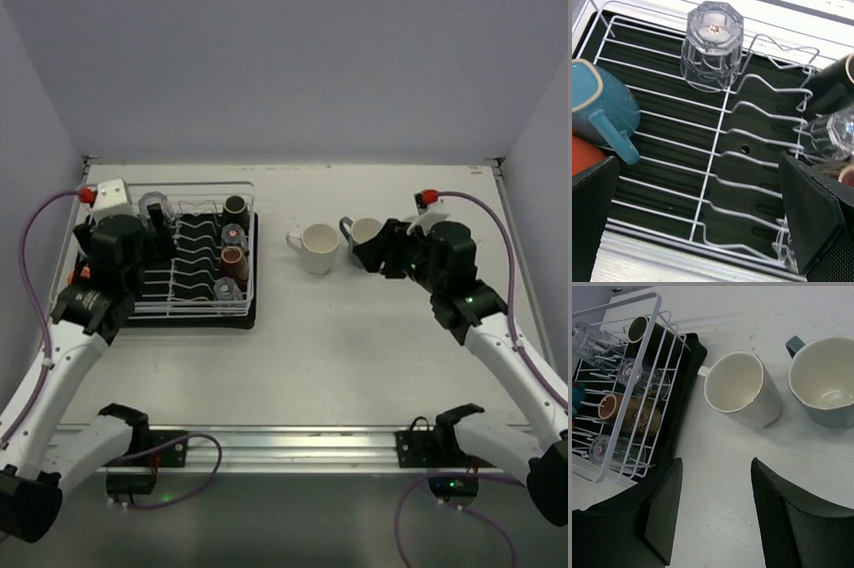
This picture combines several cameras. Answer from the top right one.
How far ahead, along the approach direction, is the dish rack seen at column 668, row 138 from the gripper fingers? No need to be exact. 15 centimetres
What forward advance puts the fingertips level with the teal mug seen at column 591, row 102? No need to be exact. 11 centimetres
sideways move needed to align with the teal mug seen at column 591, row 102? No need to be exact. Left 11 centimetres
